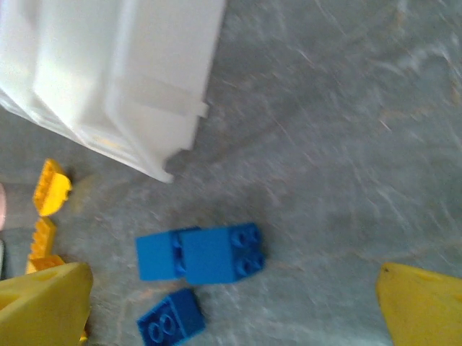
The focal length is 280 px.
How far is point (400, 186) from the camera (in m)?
0.14
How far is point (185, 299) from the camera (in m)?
0.21
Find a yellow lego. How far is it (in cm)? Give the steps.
Pixel: (53, 187)
Edge pixels: (43, 216), (60, 167)
Size in pixels = √((60 - 43)² + (216 - 167)²) = 52 px
Real size ≈ 6.4 cm
Distance from the camera = focal length × real size / size in pixels = 280 × 6.4 / 52 = 34.5 cm
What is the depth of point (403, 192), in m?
0.14
